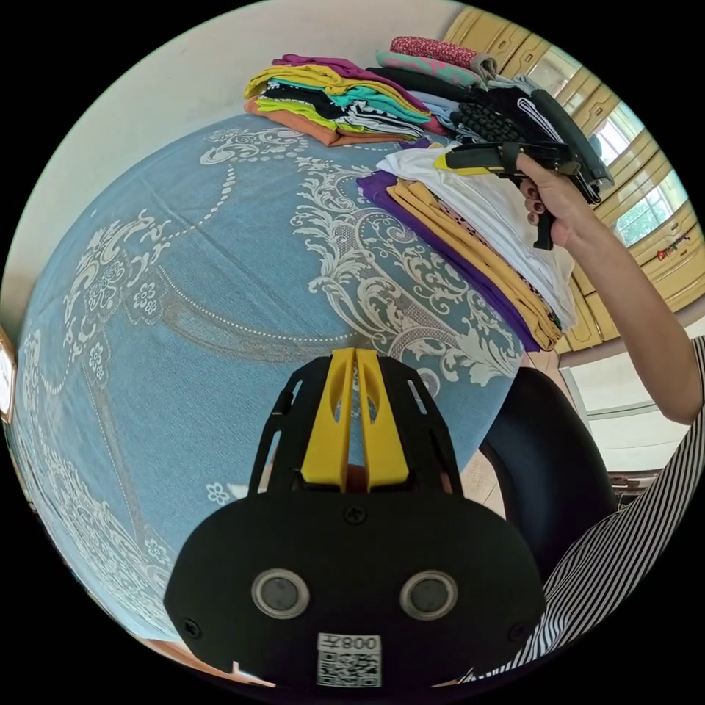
Prompt: How far does the camera sit from the white short sleeve seen at (507, 213)?
a. 28.1 cm b. 18.6 cm
Response: a

Prompt: Am I right that the blue patterned bedcover seen at (183, 294) is closer to the camera than pixel (489, 385), or not?
a. No b. Yes
Response: b

Prompt: The white short sleeve seen at (507, 213) from the blue patterned bedcover seen at (183, 294), distance?
a. 96.0 cm b. 159.7 cm c. 34.6 cm d. 57.7 cm
Response: d

